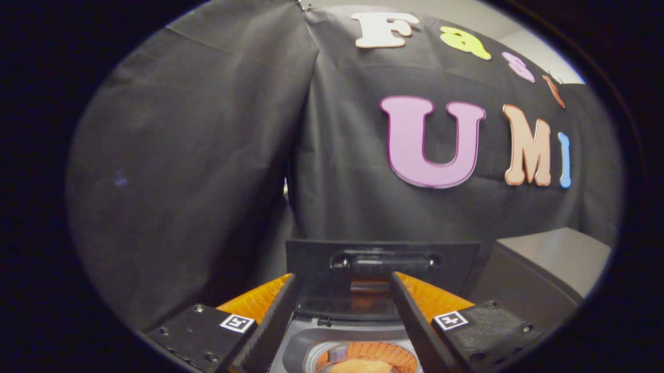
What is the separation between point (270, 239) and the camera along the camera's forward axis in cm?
40.5

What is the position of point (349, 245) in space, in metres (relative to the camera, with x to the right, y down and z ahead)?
(0.027, 0.106, 0.287)

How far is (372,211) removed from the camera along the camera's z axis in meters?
0.556

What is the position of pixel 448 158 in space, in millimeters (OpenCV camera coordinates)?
(334, -102, 475)

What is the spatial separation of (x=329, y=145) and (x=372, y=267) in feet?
1.287

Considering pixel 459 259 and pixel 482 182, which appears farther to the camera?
pixel 482 182

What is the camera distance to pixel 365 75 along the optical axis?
1.622 feet

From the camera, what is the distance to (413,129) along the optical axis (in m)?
0.492

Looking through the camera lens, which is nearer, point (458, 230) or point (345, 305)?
point (345, 305)

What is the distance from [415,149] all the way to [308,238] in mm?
415

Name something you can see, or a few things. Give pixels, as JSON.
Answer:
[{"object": "washing machine", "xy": [344, 355]}]

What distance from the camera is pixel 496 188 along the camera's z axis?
43.2cm

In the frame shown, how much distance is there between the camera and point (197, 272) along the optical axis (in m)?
0.169

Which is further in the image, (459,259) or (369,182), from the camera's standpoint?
(369,182)

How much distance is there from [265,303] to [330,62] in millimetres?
685

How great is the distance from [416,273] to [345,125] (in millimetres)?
484

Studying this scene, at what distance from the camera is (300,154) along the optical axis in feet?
1.576

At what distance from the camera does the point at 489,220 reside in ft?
1.492
